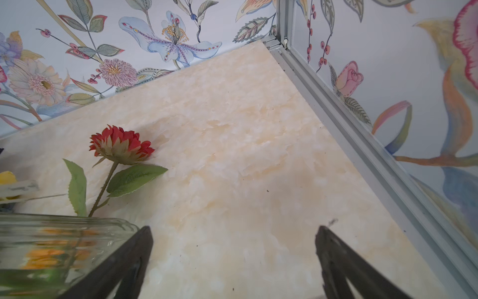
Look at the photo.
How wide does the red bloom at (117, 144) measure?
52 millimeters
